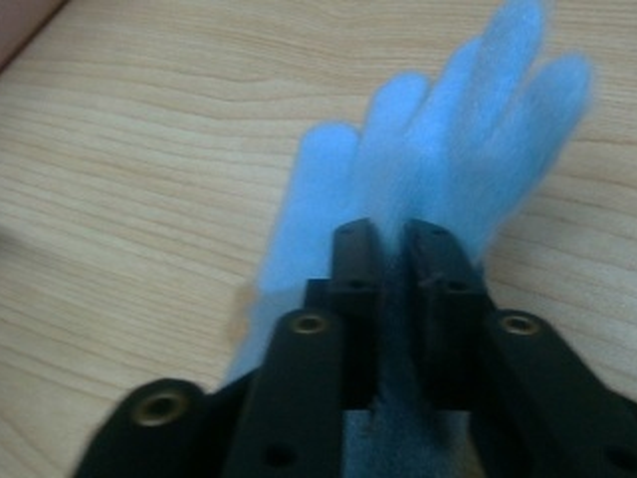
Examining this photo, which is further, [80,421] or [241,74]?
[241,74]

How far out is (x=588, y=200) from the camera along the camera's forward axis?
114mm

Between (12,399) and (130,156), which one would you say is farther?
(130,156)

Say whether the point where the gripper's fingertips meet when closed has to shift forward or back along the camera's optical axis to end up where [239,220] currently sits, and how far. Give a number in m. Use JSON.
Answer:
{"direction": "forward", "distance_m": 0.029}

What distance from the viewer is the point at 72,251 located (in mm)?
153

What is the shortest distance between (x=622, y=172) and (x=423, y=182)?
6.3 centimetres

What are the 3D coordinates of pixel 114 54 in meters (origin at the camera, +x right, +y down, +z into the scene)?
(-0.091, -0.083, 0.199)

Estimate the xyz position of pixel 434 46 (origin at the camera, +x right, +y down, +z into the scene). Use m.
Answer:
(0.042, -0.069, 0.153)

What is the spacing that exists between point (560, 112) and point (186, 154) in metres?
0.12

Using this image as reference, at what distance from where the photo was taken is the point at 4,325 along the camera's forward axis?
146 millimetres

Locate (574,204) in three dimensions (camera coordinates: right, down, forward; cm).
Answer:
(7.0, -1.0, 11.4)

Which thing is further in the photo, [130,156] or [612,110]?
[130,156]

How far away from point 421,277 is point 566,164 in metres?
0.06

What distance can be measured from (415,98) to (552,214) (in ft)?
0.16

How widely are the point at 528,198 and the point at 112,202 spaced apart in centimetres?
13.7

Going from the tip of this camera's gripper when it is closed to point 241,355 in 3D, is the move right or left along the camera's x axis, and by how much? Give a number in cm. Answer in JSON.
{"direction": "left", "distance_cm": 3.3}

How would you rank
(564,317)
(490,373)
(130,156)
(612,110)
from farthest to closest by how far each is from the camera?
(130,156)
(612,110)
(564,317)
(490,373)

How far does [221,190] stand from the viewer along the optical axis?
0.15 meters

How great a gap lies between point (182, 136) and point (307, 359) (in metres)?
0.12

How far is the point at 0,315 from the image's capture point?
14.8 centimetres

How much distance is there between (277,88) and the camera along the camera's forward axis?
163 mm

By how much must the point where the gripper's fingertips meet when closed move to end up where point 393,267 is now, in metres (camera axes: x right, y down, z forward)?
(0.000, 0.000, -0.018)

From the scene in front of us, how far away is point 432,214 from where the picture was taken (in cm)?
9.7

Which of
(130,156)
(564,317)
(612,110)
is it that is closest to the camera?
(564,317)

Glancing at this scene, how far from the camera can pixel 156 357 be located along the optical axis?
0.13 meters

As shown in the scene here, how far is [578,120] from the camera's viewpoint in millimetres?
112

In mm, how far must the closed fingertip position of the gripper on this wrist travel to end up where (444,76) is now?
57
